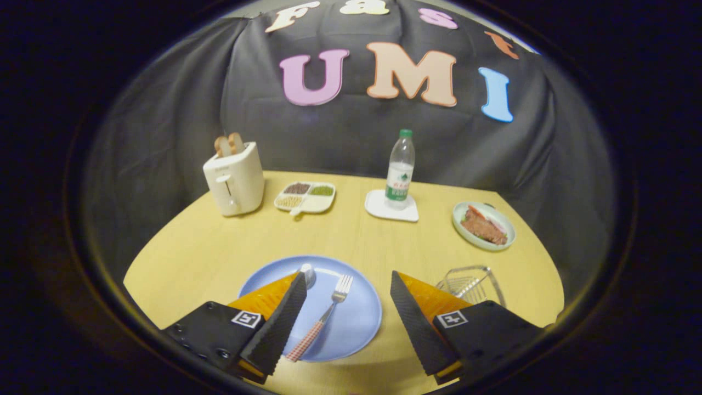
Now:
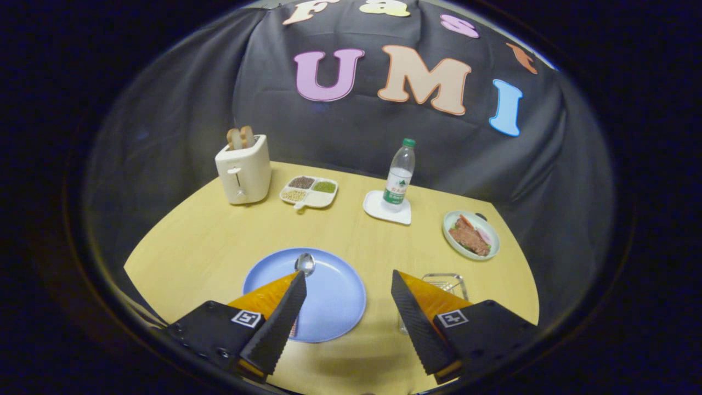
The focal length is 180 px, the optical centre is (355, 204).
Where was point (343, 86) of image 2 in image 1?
[331, 87]
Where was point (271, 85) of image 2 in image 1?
[258, 94]
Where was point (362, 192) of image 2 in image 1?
[362, 193]
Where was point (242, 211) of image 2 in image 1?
[235, 222]
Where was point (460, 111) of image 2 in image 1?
[452, 101]
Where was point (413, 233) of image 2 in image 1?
[422, 229]
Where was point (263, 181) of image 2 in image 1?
[256, 189]
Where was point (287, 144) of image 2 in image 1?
[279, 152]
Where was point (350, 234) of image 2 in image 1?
[354, 236]
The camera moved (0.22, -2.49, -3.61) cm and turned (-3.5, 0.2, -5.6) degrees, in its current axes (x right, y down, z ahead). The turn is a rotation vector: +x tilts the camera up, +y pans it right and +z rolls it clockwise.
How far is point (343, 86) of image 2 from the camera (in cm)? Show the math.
Match in image 1: (331, 87)
Lens distortion: too large to triangulate
Depth: about 50.0 cm
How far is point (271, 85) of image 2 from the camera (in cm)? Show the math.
Match in image 1: (258, 94)
Lens distortion: too large to triangulate
Depth: about 51.7 cm
